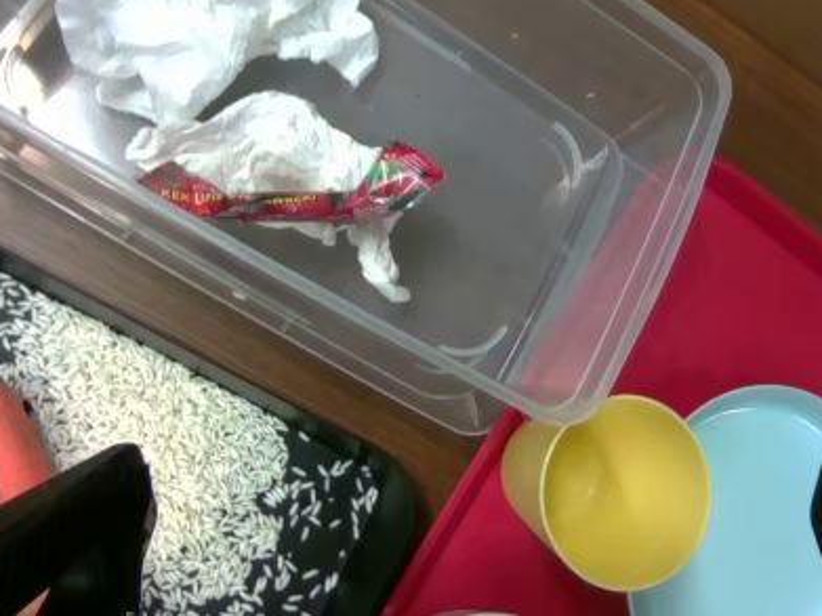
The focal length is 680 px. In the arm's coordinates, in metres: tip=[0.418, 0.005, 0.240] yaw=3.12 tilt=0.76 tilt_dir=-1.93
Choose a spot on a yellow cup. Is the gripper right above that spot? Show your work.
Yellow cup: pixel (606, 478)
Going straight down, the gripper lands at: (328, 433)
Offset right in the image ≈ 0.127 m
Offset up in the image ≈ -0.020 m
Image right, in the arm's axes = (cos(yaw), sin(yaw)) = (cos(3.12), sin(3.12)) = (-1.000, 0.022)
Image up, in the arm's axes = (-sin(yaw), cos(yaw)) = (-0.022, -1.000)
Move = offset right · image right + offset up · image up = 0.127 · (-1.000, 0.022) + (-0.020) · (-0.022, -1.000) = (-0.127, 0.023) m
Goal = tip + move = (0.418, 0.005) + (-0.127, 0.023) = (0.291, 0.028) m
Length of the move = √((-0.127)² + 0.023²) = 0.129 m
Lined up (within 0.02 m)? 0.129 ≥ 0.02, so no
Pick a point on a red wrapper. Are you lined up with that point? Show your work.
Red wrapper: pixel (406, 175)
Going straight down, the gripper lands at: (328, 433)
Offset right in the image ≈ 0.022 m
Offset up in the image ≈ 0.111 m
Image right, in the arm's axes = (cos(yaw), sin(yaw)) = (cos(3.12), sin(3.12)) = (-1.000, 0.022)
Image up, in the arm's axes = (-sin(yaw), cos(yaw)) = (-0.022, -1.000)
Move = offset right · image right + offset up · image up = 0.022 · (-1.000, 0.022) + 0.111 · (-0.022, -1.000) = (-0.024, -0.111) m
Goal = tip + move = (0.418, 0.005) + (-0.024, -0.111) = (0.394, -0.106) m
Length of the move = √((-0.024)² + (-0.111)²) = 0.114 m
Lined up (within 0.02 m)? 0.114 ≥ 0.02, so no
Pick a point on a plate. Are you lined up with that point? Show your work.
Plate: pixel (766, 427)
Going straight down, the gripper lands at: (328, 433)
Offset right in the image ≈ 0.249 m
Offset up in the image ≈ 0.002 m
Image right, in the arm's axes = (cos(yaw), sin(yaw)) = (cos(3.12), sin(3.12)) = (-1.000, 0.022)
Image up, in the arm's axes = (-sin(yaw), cos(yaw)) = (-0.022, -1.000)
Move = offset right · image right + offset up · image up = 0.249 · (-1.000, 0.022) + 0.002 · (-0.022, -1.000) = (-0.249, 0.003) m
Goal = tip + move = (0.418, 0.005) + (-0.249, 0.003) = (0.169, 0.008) m
Length of the move = √((-0.249)² + 0.003²) = 0.249 m
Lined up (within 0.02 m)? 0.249 ≥ 0.02, so no
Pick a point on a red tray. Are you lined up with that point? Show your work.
Red tray: pixel (770, 314)
Going straight down, the gripper lands at: (328, 433)
Offset right in the image ≈ 0.260 m
Offset up in the image ≈ 0.070 m
Image right, in the arm's axes = (cos(yaw), sin(yaw)) = (cos(3.12), sin(3.12)) = (-1.000, 0.022)
Image up, in the arm's axes = (-sin(yaw), cos(yaw)) = (-0.022, -1.000)
Move = offset right · image right + offset up · image up = 0.260 · (-1.000, 0.022) + 0.070 · (-0.022, -1.000) = (-0.262, -0.064) m
Goal = tip + move = (0.418, 0.005) + (-0.262, -0.064) = (0.156, -0.059) m
Length of the move = √((-0.262)² + (-0.064)²) = 0.270 m
Lined up (within 0.02 m)? 0.270 ≥ 0.02, so no
